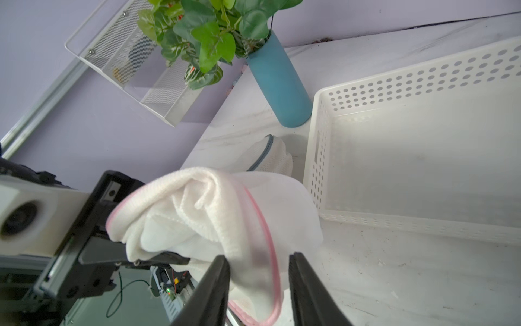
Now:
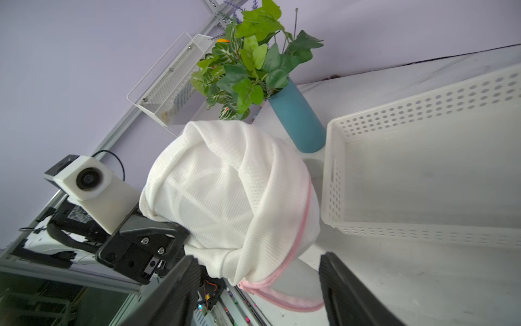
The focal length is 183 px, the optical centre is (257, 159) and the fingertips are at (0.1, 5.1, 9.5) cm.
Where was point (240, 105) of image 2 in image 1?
[204, 59]
